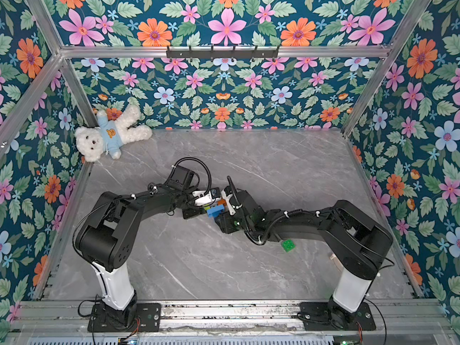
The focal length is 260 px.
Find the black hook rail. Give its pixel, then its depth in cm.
(256, 53), 93.0 cm
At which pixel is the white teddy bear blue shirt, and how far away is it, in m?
(108, 138), 1.096 m
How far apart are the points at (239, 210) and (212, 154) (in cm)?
45.0
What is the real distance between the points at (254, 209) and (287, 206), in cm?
31.3
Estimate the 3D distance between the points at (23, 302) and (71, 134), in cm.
60.1
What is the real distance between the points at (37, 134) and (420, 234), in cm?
129.5
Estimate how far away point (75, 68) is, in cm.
101.6
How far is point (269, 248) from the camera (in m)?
0.88
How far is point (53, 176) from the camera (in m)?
0.96
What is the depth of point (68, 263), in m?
0.86
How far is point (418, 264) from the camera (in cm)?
85.4
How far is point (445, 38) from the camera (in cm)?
75.6
